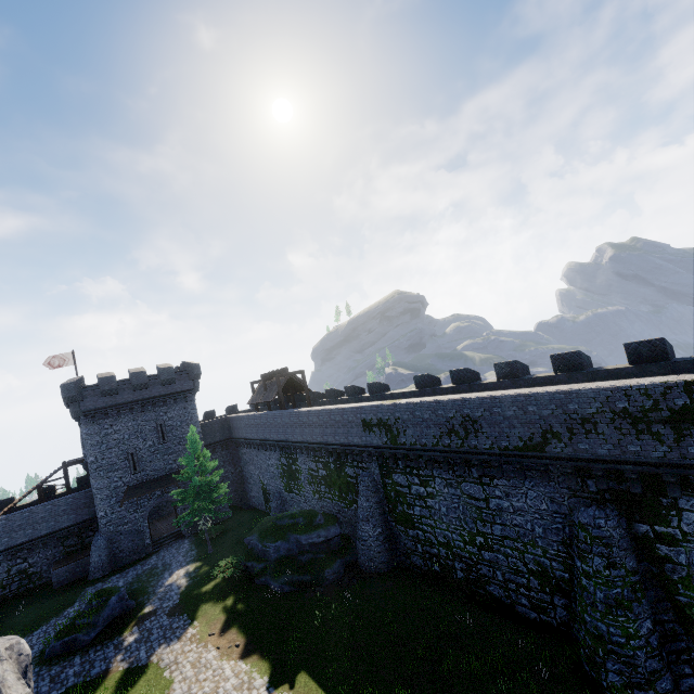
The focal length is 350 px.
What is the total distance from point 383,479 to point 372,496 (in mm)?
1370

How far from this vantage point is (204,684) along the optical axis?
52.1ft

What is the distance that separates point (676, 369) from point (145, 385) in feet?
127

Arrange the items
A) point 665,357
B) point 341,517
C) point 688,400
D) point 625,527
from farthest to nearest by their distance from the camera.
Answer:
point 341,517, point 665,357, point 625,527, point 688,400

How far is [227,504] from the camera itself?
37.7 meters

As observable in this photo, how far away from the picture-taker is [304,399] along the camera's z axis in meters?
36.5

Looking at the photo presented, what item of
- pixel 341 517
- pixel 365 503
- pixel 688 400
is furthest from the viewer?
pixel 341 517

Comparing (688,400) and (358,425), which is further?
(358,425)

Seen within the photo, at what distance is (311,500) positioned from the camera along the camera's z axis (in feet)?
97.5

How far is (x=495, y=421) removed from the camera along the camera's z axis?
50.4 ft

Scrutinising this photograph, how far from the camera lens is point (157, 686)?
53.9ft

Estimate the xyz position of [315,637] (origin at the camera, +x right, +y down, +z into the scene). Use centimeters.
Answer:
(-161, 1459, 1745)

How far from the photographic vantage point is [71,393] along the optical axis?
101 ft

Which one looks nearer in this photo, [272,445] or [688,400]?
[688,400]

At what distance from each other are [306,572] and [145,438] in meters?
21.7

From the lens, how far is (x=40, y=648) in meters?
20.9

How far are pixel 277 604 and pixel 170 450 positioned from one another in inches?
820

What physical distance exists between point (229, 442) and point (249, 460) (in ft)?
14.2

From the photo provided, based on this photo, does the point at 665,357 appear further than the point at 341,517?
No

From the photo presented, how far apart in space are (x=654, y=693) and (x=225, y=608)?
2079 centimetres

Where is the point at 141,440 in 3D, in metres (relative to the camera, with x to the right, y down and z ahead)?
(-20.12, 9.18, 33.97)

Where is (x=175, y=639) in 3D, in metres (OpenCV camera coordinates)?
(-9.64, 16.40, 19.47)

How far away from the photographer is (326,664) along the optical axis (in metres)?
15.7
